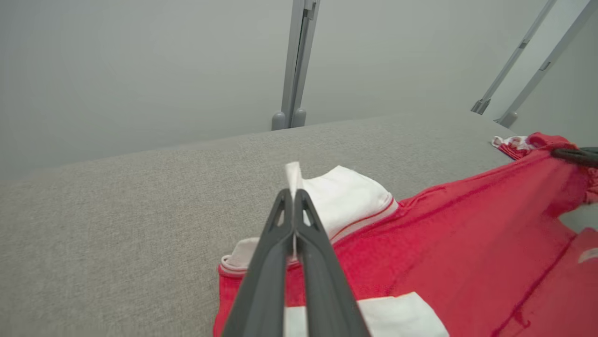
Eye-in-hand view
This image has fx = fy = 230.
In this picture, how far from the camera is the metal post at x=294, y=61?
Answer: The metal post at x=294, y=61 appears at a camera distance of 58.1 cm.
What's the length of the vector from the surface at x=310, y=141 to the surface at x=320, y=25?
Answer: distance from the surface at x=310, y=141 to the surface at x=320, y=25 is roughly 38.3 cm
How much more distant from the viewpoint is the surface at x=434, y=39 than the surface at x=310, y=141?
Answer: Depth-wise, the surface at x=434, y=39 exceeds the surface at x=310, y=141 by 36.8 cm.
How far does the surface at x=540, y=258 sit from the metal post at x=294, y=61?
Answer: The metal post at x=294, y=61 and the surface at x=540, y=258 sit about 58.6 cm from each other.
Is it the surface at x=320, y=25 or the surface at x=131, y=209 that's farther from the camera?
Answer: For the surface at x=320, y=25 versus the surface at x=131, y=209, the deeper object is the surface at x=320, y=25.
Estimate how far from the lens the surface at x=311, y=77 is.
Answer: The depth of the surface at x=311, y=77 is 64.4 cm.
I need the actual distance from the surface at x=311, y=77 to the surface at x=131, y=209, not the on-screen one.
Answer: The distance of the surface at x=311, y=77 from the surface at x=131, y=209 is about 56.2 cm.
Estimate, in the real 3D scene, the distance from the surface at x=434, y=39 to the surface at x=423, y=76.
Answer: The actual distance between the surface at x=434, y=39 and the surface at x=423, y=76 is close to 12.1 cm.
